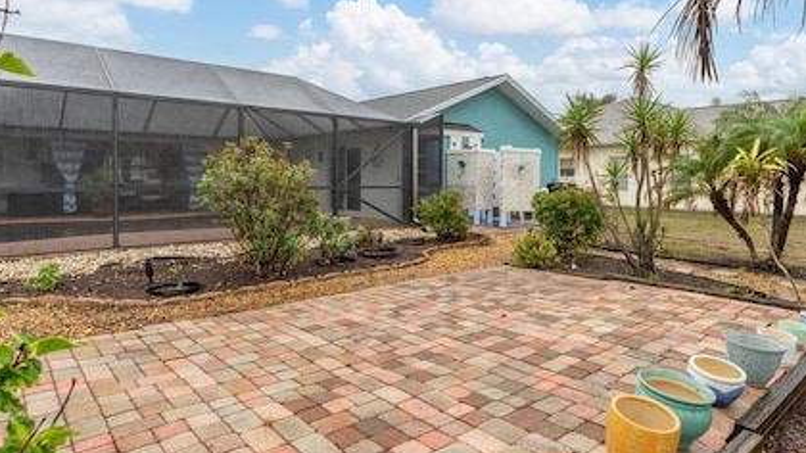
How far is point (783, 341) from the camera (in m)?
3.523
